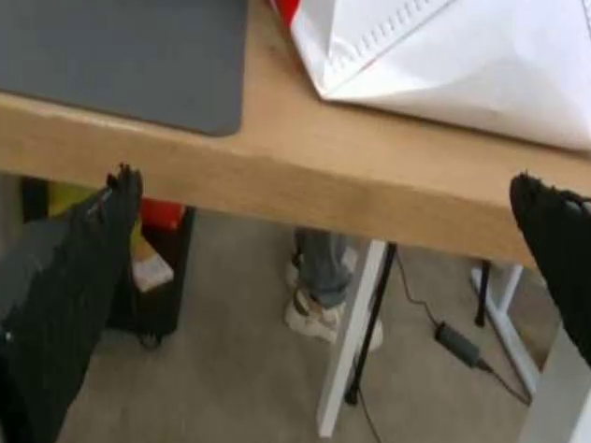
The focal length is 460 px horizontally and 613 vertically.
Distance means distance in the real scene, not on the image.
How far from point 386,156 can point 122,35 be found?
16.1cm

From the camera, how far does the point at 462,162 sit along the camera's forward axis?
22.2 centimetres

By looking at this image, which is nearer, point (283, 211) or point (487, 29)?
point (283, 211)

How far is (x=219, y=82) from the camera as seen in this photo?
0.749 ft

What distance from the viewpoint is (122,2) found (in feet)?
1.01

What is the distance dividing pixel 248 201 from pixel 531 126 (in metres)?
0.18

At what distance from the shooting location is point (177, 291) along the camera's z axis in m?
1.20

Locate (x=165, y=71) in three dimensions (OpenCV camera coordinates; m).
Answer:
(-0.067, -0.058, 0.226)

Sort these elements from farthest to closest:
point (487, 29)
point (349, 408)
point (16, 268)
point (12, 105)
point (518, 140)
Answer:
1. point (349, 408)
2. point (518, 140)
3. point (487, 29)
4. point (12, 105)
5. point (16, 268)

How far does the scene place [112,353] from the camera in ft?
3.56

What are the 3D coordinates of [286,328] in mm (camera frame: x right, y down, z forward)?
(-27, 226, 1304)

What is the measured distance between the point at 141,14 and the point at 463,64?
0.673 feet

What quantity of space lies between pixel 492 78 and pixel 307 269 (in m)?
1.07

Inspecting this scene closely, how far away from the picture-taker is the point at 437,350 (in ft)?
4.58

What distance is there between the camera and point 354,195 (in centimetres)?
18.6

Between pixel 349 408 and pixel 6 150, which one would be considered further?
pixel 349 408

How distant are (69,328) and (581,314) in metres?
0.11

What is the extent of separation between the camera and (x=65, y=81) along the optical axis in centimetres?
19.2

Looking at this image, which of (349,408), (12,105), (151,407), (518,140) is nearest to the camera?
(12,105)

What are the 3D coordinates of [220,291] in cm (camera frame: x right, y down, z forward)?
(-22.3, 15.1, 134.0)

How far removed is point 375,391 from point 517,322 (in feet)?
2.24

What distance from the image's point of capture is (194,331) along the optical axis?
3.955ft

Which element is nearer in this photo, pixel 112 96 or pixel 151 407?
pixel 112 96
